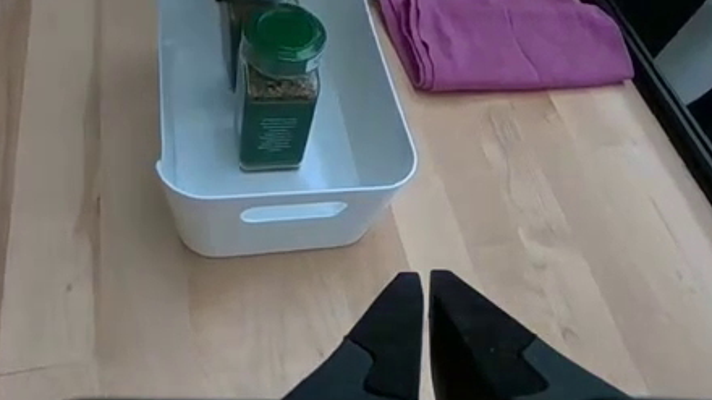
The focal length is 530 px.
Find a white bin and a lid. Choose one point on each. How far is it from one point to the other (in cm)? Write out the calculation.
White bin: at (230, 229), depth ≈ 28.9 cm
Lid: at (283, 33), depth ≈ 27.7 cm
Difference across the image ≈ 10.9 cm
Depth difference = 28.9 − 27.7 = 1.2 cm
Distance = √(difference across the image² + depth difference²) = √(10.9² + 1.2²) = 11.0 cm
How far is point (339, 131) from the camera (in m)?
0.395
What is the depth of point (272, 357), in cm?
30.0
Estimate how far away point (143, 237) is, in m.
0.318
